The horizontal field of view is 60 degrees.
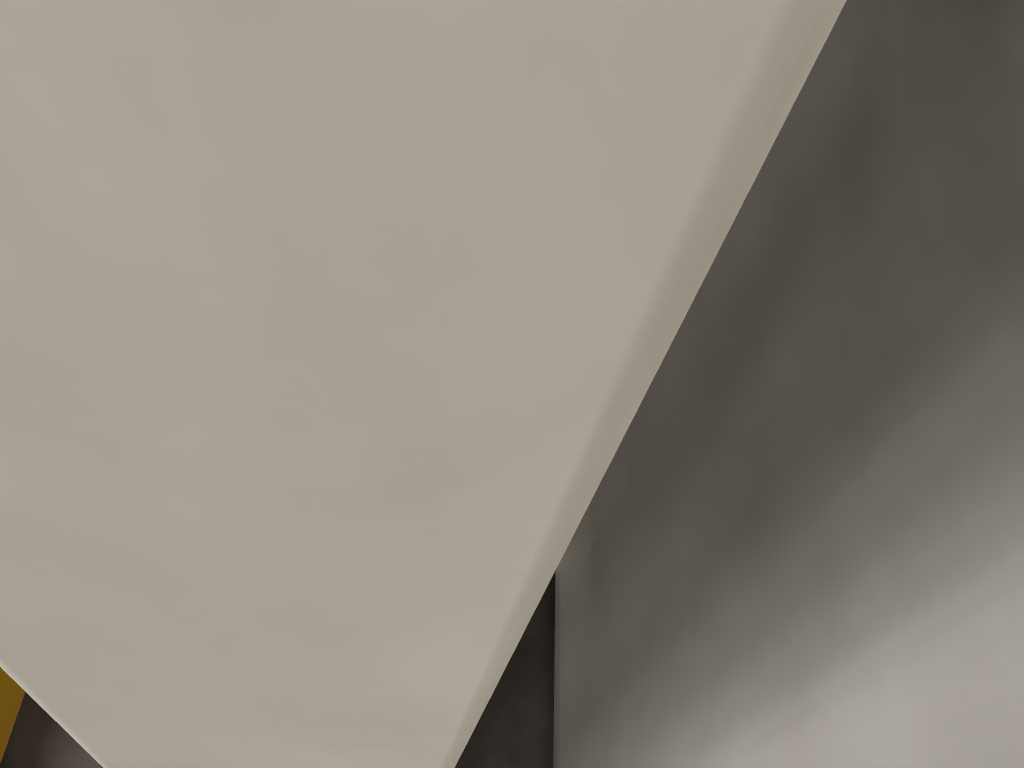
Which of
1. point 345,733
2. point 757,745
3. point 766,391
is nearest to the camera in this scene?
point 345,733

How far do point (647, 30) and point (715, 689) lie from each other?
80.8cm

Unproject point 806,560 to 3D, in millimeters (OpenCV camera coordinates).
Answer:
(238, 143, 716)

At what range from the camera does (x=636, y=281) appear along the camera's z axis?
0.240m

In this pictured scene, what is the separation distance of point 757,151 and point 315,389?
156 millimetres

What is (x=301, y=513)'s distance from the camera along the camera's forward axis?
363 millimetres

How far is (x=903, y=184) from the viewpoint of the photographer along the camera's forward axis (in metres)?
0.639

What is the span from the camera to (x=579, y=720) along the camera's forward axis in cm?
143.1

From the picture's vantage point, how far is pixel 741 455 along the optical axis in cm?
88.2

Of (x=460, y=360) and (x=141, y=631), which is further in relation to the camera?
(x=141, y=631)

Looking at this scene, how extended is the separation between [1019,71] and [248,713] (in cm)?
65.1

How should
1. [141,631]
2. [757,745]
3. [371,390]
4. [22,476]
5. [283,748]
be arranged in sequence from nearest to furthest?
[371,390], [22,476], [141,631], [283,748], [757,745]

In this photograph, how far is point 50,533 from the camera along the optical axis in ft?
1.276

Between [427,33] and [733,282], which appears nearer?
[427,33]

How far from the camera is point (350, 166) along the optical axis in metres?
0.210

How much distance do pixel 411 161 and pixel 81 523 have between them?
0.260 meters

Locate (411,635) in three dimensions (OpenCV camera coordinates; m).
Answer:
(-0.054, 0.136, 0.479)

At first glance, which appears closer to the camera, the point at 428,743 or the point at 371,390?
the point at 371,390

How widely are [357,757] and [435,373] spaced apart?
21.89 inches

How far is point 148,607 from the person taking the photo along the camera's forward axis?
460 millimetres

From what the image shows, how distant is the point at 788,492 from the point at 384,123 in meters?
0.644

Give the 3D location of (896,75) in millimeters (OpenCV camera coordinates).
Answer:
(291, -233, 669)

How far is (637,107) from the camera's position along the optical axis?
193 mm
